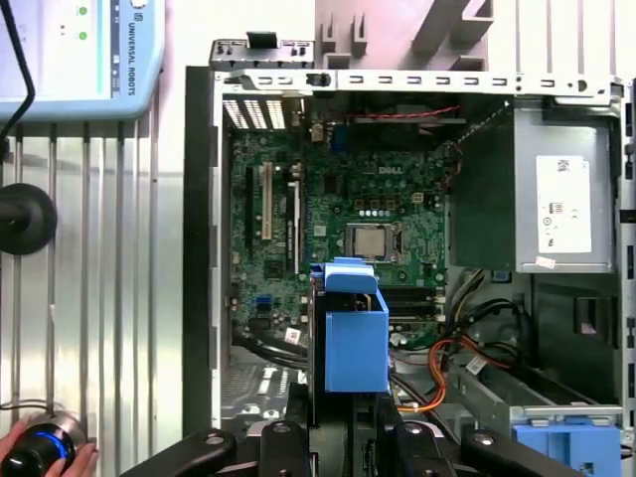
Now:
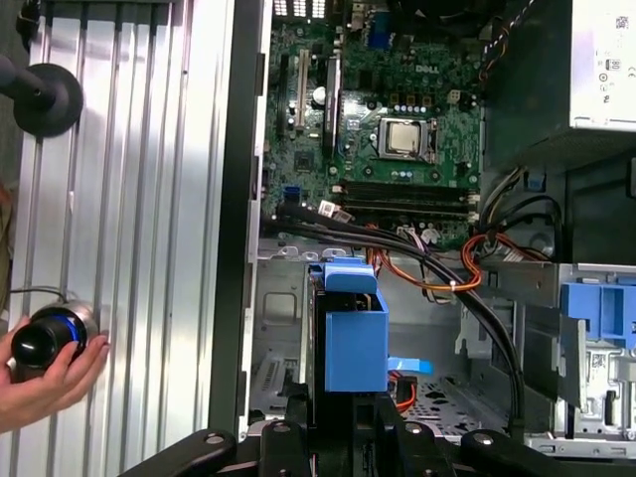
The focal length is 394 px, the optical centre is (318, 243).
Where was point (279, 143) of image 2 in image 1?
[249, 253]
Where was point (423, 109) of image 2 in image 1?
[388, 213]
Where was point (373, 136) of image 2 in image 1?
[339, 242]
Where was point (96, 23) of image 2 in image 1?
[65, 140]
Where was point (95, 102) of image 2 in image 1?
[69, 217]
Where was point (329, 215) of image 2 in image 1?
[295, 341]
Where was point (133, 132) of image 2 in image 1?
[108, 245]
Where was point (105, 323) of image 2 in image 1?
[93, 430]
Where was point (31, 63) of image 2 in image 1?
[4, 184]
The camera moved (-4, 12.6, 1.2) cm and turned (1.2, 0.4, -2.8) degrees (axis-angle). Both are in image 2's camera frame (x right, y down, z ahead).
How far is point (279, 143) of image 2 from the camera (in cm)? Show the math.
In image 1: (249, 253)
Lens distortion: small
Without the rotation = (249, 253) rotated by (-1.2, -0.4, 2.8) degrees = (246, 258)
Parallax in y = 258 - 143 = 115 px
Pixels from centre = 258 - 243 = 15 px
Depth = (focal length · move down - pixels from centre · move ahead) / parallax = (394 · 12.6 - 15 · 1.2) / 115 = (4964.4 - 18) / 115 = 4946.4 / 115 = 43.0 cm
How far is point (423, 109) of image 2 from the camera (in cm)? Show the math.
In image 1: (388, 213)
Lens distortion: small
Without the rotation = (388, 213) rotated by (-1.2, -0.4, 2.8) degrees = (386, 225)
Parallax in y = 225 - 109 = 116 px
Pixels from centre = 225 - 243 = -18 px
Depth = (focal length · move down - pixels from centre · move ahead) / parallax = (394 · 12.6 - (-18) · 1.2) / 116 = (4964.4 - (-21.6)) / 116 = 4986 / 116 = 43.0 cm
